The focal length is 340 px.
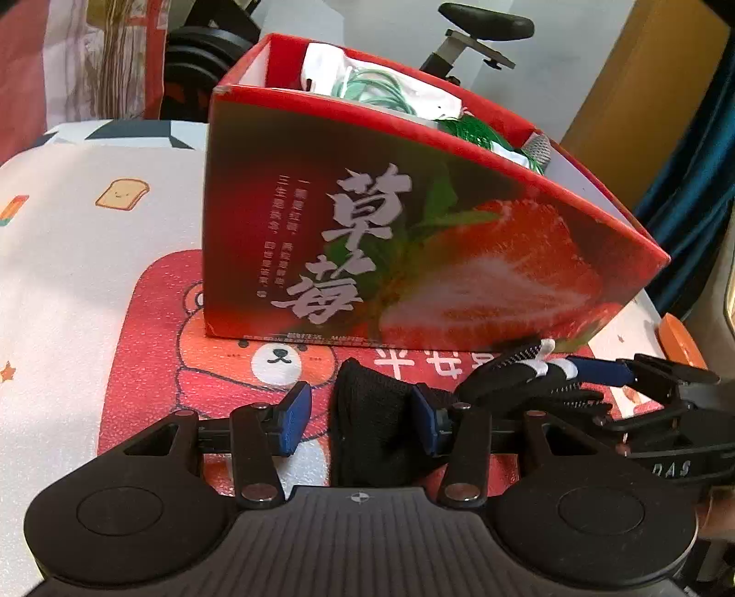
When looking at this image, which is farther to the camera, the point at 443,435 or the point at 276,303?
the point at 276,303

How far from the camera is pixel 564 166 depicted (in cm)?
28.5

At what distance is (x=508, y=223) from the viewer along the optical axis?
140 mm

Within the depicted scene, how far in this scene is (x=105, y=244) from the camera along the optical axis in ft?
0.602

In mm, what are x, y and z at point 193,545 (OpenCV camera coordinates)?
(-28, 39, 42)

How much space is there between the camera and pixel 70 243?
0.172 meters

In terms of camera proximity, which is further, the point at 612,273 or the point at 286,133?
the point at 612,273

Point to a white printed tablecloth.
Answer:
[60,256]

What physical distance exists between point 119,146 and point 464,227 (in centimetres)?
34.6

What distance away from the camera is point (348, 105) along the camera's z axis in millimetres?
95

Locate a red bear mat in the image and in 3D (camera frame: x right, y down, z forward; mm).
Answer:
(152,348), at (-109, 20, 156)

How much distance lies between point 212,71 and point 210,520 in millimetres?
884

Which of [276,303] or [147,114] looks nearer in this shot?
[276,303]

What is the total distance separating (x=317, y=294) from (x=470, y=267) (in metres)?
0.074

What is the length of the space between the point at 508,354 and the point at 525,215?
9.8 cm

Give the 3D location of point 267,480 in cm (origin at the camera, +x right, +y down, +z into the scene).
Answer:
(-2.0, 3.6, 6.4)

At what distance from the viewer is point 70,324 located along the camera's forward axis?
0.142 metres

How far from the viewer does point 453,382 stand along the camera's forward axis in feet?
0.684

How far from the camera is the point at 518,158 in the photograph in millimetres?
254
